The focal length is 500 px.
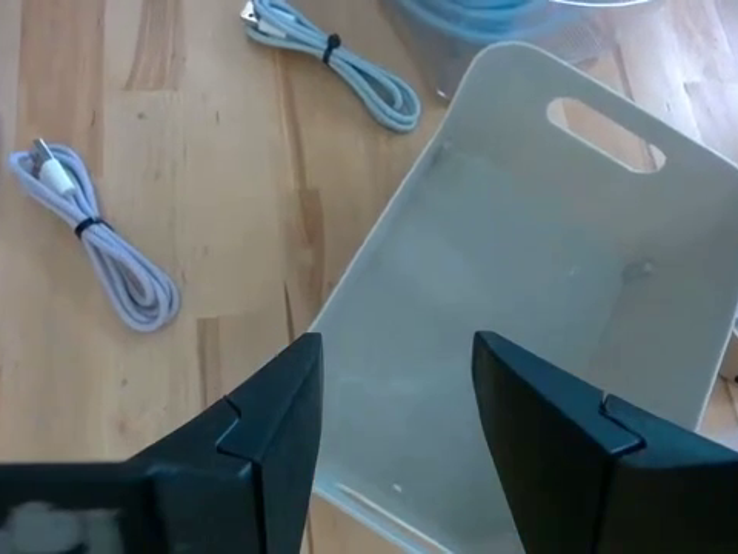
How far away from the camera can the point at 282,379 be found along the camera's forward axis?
8.1cm

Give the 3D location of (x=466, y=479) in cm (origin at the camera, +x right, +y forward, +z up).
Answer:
(4.6, 23.8, -9.6)

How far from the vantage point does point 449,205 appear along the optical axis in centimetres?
27.4

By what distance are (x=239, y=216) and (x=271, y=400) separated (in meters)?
0.20

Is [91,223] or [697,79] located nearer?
[91,223]

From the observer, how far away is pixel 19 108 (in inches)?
10.12

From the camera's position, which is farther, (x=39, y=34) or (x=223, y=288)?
(x=39, y=34)

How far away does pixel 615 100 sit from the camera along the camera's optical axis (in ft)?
0.71

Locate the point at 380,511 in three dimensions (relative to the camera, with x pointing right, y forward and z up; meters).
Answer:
(0.005, 0.228, -0.107)

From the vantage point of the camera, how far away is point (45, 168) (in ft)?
0.75

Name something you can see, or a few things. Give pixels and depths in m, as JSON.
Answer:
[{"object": "open white bin", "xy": [549, 293], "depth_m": 0.268}]

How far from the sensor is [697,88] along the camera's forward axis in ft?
1.06

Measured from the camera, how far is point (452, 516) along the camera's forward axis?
23.3 cm

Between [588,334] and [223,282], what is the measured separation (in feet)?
0.63

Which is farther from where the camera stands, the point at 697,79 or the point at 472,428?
the point at 697,79

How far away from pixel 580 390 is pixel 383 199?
0.672ft

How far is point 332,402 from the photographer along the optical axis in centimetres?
24.0

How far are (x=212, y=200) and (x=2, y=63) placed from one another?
0.14 m
